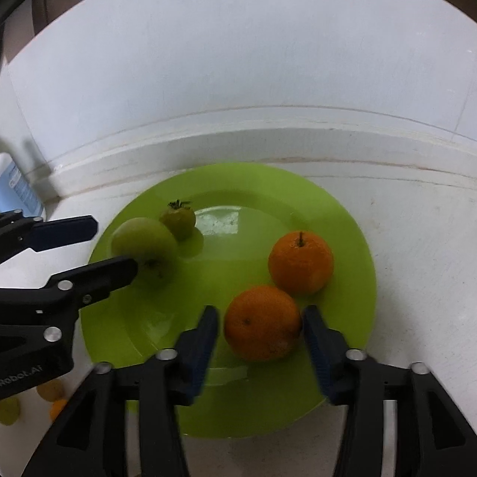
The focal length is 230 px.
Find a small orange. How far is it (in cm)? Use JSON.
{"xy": [262, 319], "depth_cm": 10.3}
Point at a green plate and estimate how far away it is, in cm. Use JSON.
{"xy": [246, 205], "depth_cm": 20.0}
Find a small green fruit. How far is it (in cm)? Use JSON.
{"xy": [178, 217], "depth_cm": 16.8}
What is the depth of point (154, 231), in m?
0.137
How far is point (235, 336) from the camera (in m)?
0.104
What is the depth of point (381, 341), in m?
0.136
